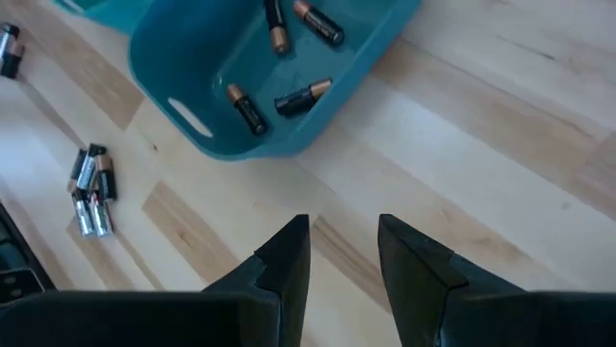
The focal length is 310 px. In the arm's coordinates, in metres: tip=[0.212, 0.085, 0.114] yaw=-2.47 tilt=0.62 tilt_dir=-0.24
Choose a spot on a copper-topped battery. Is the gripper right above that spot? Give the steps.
Copper-topped battery: pixel (238, 97)
Where the gripper would land: (398, 222)
Offset right in the image ≈ -0.125 m
Offset up in the image ≈ 0.103 m
Image right, in the arm's axes = (cos(yaw), sin(yaw)) = (cos(-2.47), sin(-2.47)) = (-0.783, -0.622)
Image up, in the arm's axes = (-sin(yaw), cos(yaw)) = (0.622, -0.783)
Move = offset right · image right + offset up · image up = -0.125 · (-0.783, -0.622) + 0.103 · (0.622, -0.783) = (0.162, -0.003) m
Target = tip + move = (0.212, 0.085) + (0.162, -0.003) = (0.374, 0.082) m
Length of the move = √(0.162² + (-0.003)²) = 0.162 m
Lined up (within 0.02 m)? 0.162 ≥ 0.02, so no
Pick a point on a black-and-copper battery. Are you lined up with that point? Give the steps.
Black-and-copper battery: pixel (295, 104)
Where the gripper would land: (398, 222)
Offset right in the image ≈ -0.073 m
Offset up in the image ≈ 0.091 m
Image right, in the arm's axes = (cos(yaw), sin(yaw)) = (cos(-2.47), sin(-2.47)) = (-0.783, -0.622)
Image up, in the arm's axes = (-sin(yaw), cos(yaw)) = (0.622, -0.783)
Move = offset right · image right + offset up · image up = -0.073 · (-0.783, -0.622) + 0.091 · (0.622, -0.783) = (0.114, -0.026) m
Target = tip + move = (0.212, 0.085) + (0.114, -0.026) = (0.326, 0.059) m
Length of the move = √(0.114² + (-0.026)²) = 0.117 m
Lined up (within 0.02 m)? 0.117 ≥ 0.02, so no
